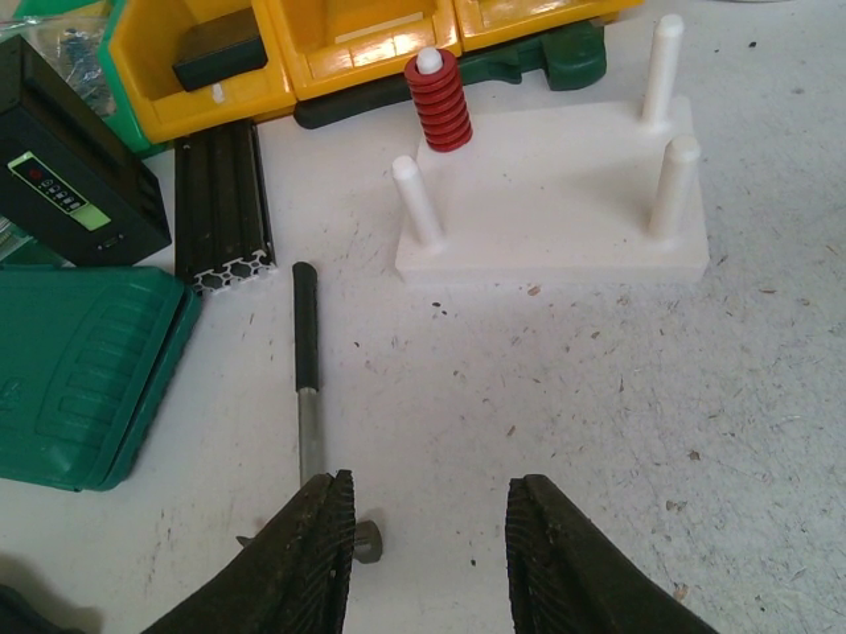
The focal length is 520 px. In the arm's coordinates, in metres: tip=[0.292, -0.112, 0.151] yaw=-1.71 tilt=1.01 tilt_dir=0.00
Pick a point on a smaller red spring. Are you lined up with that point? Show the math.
Smaller red spring: at (439, 91)
Where the gripper would land if it went straight down: (516, 576)
Offset right in the image ≈ -0.015 m
Offset up in the image ≈ 0.234 m
Image right, in the arm's axes = (cos(yaw), sin(yaw)) = (cos(-1.71), sin(-1.71)) = (-0.139, -0.990)
Image up, in the arm's axes = (-sin(yaw), cos(yaw)) = (0.990, -0.139)
Move = offset right * image right + offset up * image up = -0.015 * (-0.139, -0.990) + 0.234 * (0.990, -0.139) = (0.234, -0.018) m
Target = tip + move = (0.292, -0.112) + (0.234, -0.018) = (0.526, -0.130) m
Distance to move = sqrt(0.234^2 + (-0.018)^2) = 0.235 m
Lined up (within 0.02 m)? 0.235 >= 0.02, so no
